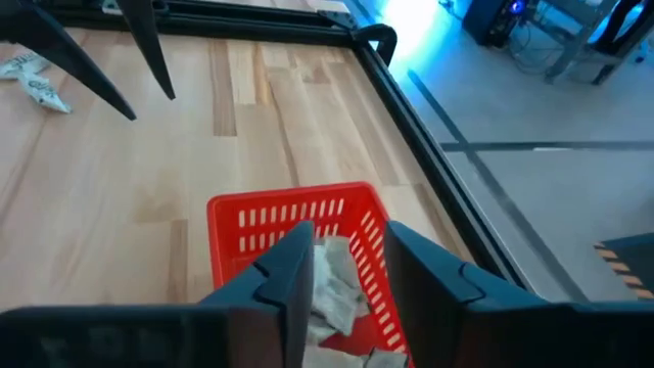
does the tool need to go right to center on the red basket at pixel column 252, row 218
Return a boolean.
false
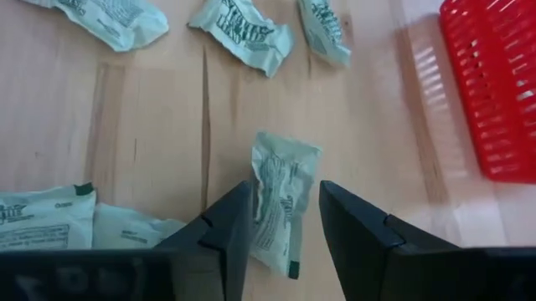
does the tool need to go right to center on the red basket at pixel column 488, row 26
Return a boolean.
true
